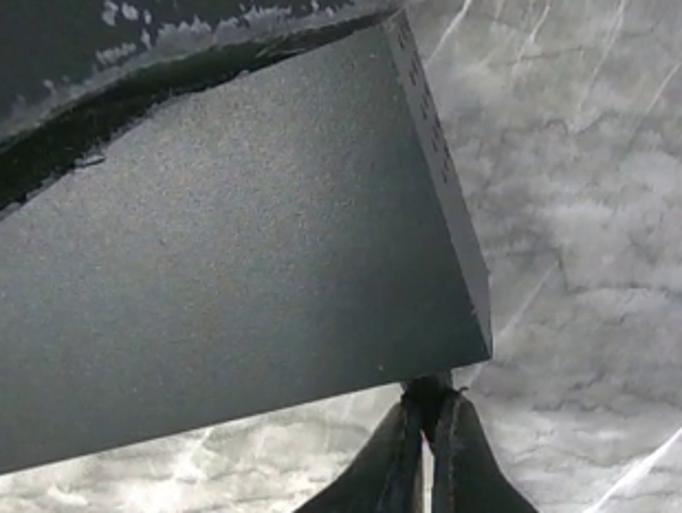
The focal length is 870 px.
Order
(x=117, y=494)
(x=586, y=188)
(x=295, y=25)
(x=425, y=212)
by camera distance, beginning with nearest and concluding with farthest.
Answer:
(x=295, y=25) < (x=425, y=212) < (x=586, y=188) < (x=117, y=494)

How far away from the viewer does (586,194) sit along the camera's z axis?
13.8 centimetres

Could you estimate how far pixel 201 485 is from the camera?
177 mm

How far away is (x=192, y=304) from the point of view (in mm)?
128

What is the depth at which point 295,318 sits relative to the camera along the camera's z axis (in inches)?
4.97

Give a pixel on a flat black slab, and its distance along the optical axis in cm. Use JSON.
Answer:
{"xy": [137, 296], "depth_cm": 13.0}

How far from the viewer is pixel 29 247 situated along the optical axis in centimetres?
13.0

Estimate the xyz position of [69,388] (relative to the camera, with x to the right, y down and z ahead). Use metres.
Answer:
(-0.042, 0.021, 0.140)

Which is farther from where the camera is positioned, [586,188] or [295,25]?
[586,188]

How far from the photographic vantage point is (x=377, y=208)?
4.59 inches

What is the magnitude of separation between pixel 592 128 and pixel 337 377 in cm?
5.5

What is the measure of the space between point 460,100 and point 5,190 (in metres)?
0.067

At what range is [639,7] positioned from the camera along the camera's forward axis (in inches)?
4.85

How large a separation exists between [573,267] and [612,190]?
1.5 centimetres

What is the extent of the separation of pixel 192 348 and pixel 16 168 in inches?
1.78

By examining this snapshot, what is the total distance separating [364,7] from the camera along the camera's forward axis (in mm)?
93

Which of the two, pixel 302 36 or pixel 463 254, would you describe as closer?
pixel 302 36

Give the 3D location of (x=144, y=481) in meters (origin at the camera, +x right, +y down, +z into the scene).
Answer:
(-0.039, 0.045, 0.178)
